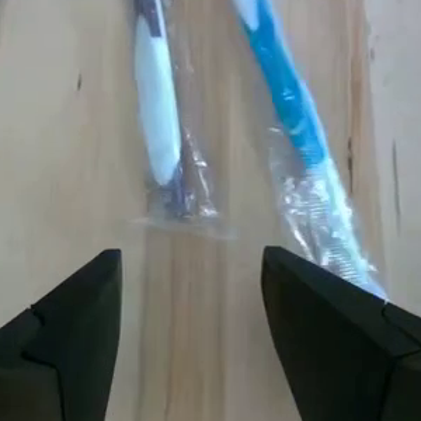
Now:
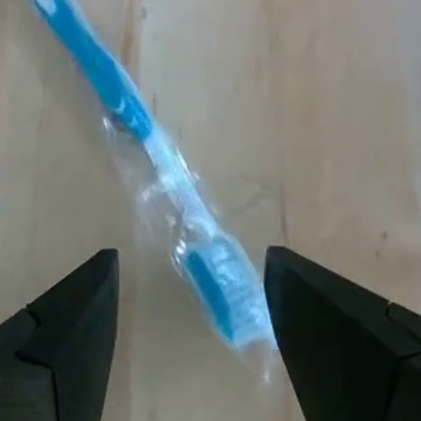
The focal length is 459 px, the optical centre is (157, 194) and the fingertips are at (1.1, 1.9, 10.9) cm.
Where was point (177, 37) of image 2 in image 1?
[413, 78]
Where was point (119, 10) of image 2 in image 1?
[344, 57]
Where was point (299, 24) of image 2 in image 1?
out of view
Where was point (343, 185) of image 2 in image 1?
out of view
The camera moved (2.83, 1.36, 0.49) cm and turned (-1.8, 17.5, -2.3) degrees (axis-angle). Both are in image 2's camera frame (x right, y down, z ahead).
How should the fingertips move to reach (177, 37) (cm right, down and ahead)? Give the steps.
Match in image 1: (413, 78)
Lens distortion: small
Corrected for the turn = (413, 78) rotated by (1.8, -17.5, 2.3) degrees = (257, 83)
Shift in x = 257 − 177 = 80 px
Pixels from centre = 257 − 157 = 100 px
Depth = (focal length × move right − pixels from centre × move ahead) / shift = (459 × 2.83 − 100 × 0.49) / 80 = (1298.97 − 49) / 80 = 1249.97 / 80 = 15.6 cm
Right of the camera = (x − centre x) × depth / focal length = (177 − 157) × 15.6 / 459 = 0.7 cm
Down from the camera = (y − centre y) × depth / focal length = (37 − 194) × 15.6 / 459 = -5.3 cm
Offset = (right, down, depth) − fingertips = (0.7, -5.3, 15.6) − (1.1, 1.9, 10.9) = (-0.4, -7.2, 4.7) cm
Between the fingers? no
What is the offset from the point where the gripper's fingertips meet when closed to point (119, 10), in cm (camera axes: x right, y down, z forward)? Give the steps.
Match in image 1: (344, 57)
Lens distortion: small
Corrected for the turn = (344, 57) rotated by (1.8, -17.5, 2.3) degrees = (201, 56)
Shift in x = 201 − 119 = 82 px
Pixels from centre = 201 − 157 = 44 px
Depth = (focal length × move right − pixels from centre × move ahead) / shift = (459 × 2.83 − 44 × 0.49) / 82 = (1298.97 − 21.56) / 82 = 1277.41 / 82 = 15.6 cm
Right of the camera = (x − centre x) × depth / focal length = (119 − 157) × 15.6 / 459 = -1.3 cm
Down from the camera = (y − centre y) × depth / focal length = (10 − 194) × 15.6 / 459 = -6.3 cm
Offset = (right, down, depth) − fingertips = (-1.3, -6.3, 15.6) − (1.1, 1.9, 10.9) = (-2.4, -8.2, 4.7) cm
Between the fingers? no
